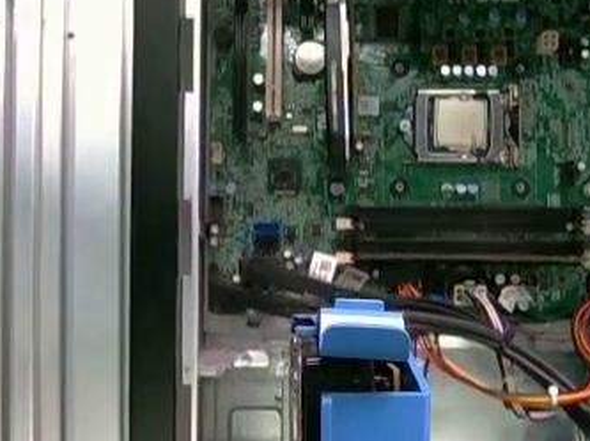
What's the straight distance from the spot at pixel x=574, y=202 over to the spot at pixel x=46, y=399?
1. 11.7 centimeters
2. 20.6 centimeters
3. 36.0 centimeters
3
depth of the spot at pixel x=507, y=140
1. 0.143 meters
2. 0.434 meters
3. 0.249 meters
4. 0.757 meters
2
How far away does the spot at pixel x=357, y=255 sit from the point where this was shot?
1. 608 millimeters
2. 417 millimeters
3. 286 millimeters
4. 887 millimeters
2
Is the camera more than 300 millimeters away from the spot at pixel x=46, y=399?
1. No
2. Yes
2
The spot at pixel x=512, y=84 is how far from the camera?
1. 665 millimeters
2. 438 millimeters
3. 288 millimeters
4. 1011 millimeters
2
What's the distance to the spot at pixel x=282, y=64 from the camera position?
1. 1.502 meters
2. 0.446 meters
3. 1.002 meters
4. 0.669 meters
2
